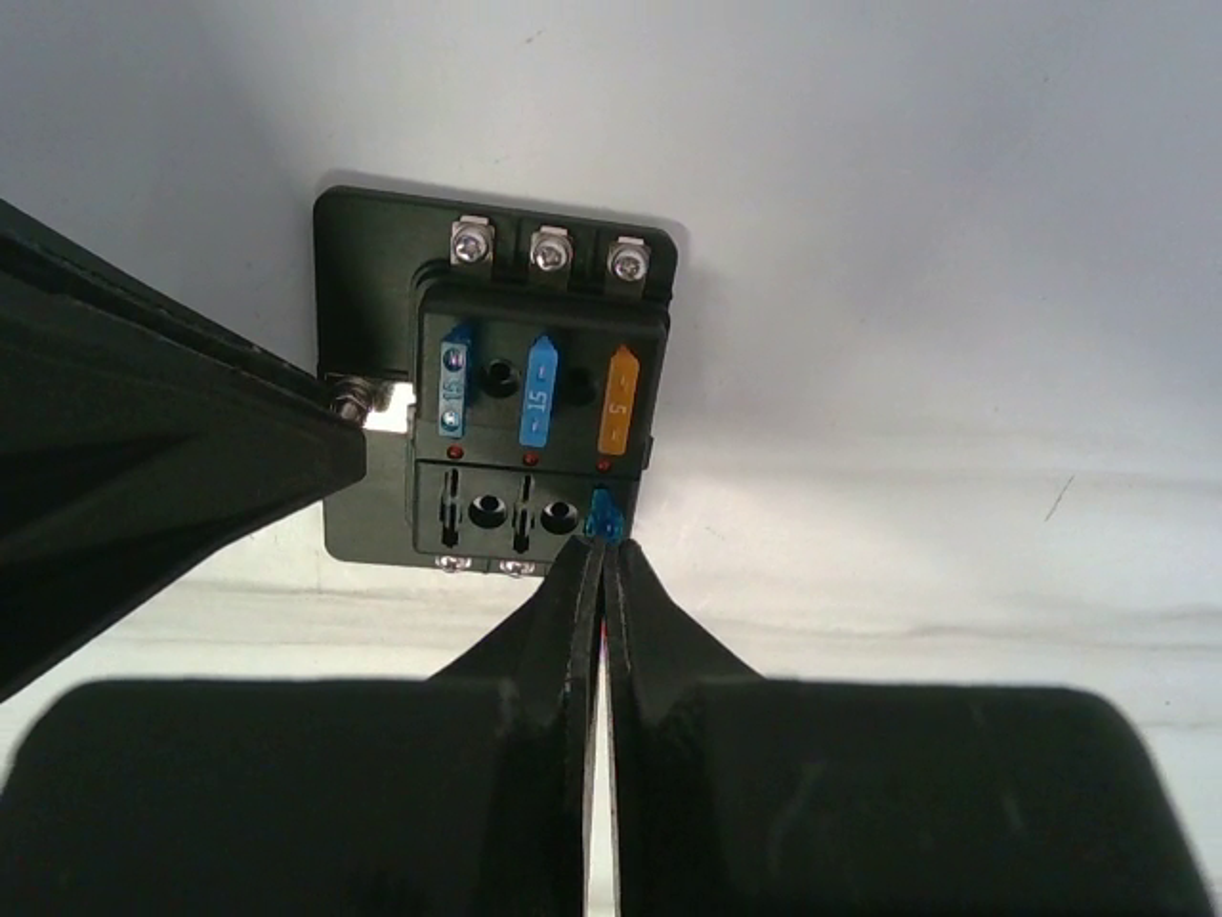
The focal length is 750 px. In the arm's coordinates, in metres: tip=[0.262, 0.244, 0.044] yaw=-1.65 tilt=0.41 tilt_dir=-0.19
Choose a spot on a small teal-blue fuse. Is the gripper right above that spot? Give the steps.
Small teal-blue fuse: at (545, 358)
Spot straight below the gripper: (587, 521)
Error right in the image ≈ -0.007 m
Error up in the image ≈ 0.040 m
Image right, in the arm's axes = (cos(yaw), sin(yaw)) = (cos(-1.65), sin(-1.65)) = (-0.079, -0.997)
Image up, in the arm's axes = (-sin(yaw), cos(yaw)) = (0.997, -0.079)
Move = error right × image right + error up × image up = -0.007 × (-0.079, -0.997) + 0.040 × (0.997, -0.079) = (0.040, 0.004) m
Target = tip + move = (0.262, 0.244) + (0.040, 0.004) = (0.302, 0.248) m
Length of the move = √(0.040² + 0.004²) = 0.040 m
Lined up (within 0.02 m)? 0.040 ≥ 0.02, so no
